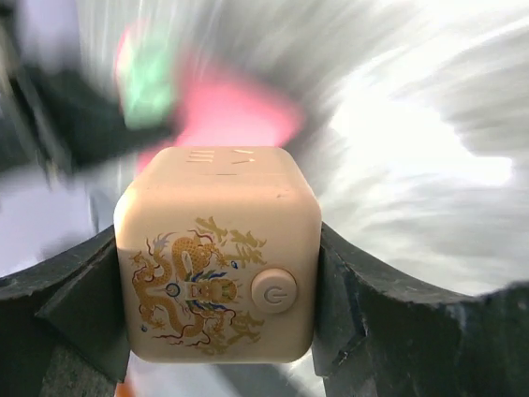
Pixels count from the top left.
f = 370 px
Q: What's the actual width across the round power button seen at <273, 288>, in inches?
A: 0.5 inches
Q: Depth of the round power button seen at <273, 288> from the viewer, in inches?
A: 3.6 inches
